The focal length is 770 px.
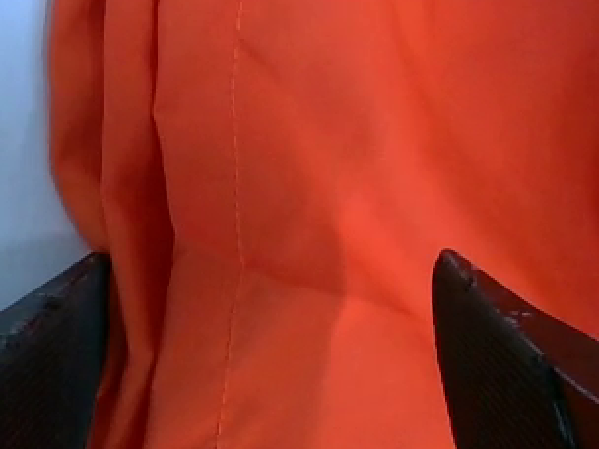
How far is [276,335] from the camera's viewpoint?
15.8 cm

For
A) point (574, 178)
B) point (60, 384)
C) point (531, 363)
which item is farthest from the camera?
point (574, 178)

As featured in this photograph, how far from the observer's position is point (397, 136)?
19.0 cm

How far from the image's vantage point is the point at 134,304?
152mm

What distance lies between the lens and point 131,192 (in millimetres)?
152

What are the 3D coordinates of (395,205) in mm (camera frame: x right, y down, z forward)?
(23, -5, 188)

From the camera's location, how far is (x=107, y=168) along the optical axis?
15.0 centimetres

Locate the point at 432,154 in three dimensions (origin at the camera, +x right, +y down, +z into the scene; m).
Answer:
(0.035, -0.019, 0.207)

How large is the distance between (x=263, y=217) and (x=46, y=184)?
0.044 metres

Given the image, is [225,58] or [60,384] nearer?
[60,384]

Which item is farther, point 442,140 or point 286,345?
point 442,140

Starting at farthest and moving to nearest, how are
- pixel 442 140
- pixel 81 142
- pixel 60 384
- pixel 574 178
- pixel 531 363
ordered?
pixel 574 178 → pixel 442 140 → pixel 81 142 → pixel 60 384 → pixel 531 363

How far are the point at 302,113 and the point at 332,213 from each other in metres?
0.023

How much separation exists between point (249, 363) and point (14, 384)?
0.061 meters

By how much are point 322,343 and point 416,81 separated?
0.259 ft

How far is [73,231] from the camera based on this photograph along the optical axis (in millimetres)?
157

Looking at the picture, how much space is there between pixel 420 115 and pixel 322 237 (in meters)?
0.057

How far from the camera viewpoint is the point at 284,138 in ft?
0.528

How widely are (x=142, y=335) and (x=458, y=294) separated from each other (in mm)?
62

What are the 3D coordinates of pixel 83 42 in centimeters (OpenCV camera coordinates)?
(-4.4, -3.7, 15.2)

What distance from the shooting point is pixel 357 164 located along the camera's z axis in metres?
0.176

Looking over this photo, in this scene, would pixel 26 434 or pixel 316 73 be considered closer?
pixel 26 434

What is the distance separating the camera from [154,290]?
15.4cm
